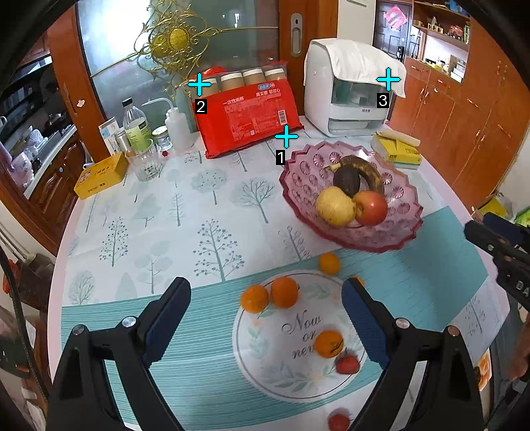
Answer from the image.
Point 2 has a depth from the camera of three hundred seventy-six millimetres.
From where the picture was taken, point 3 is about three hundred seventy-three millimetres away.
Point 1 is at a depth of five hundred fifty millimetres.
